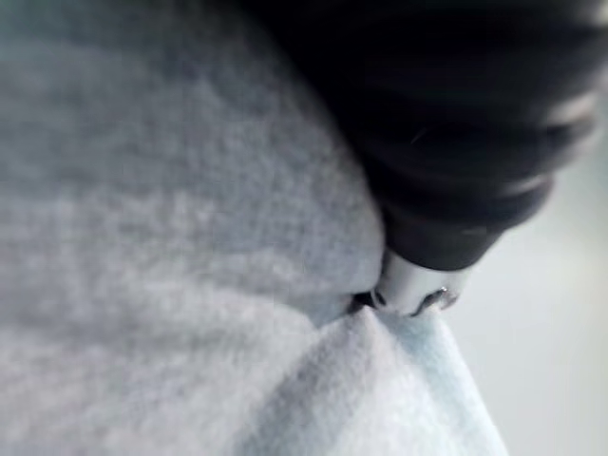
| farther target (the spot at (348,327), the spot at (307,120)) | the spot at (348,327) |
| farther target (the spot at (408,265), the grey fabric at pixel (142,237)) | the spot at (408,265) |
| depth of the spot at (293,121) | 6.2 centimetres |
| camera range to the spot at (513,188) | 6.0 centimetres |
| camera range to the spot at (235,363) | 7.1 centimetres |
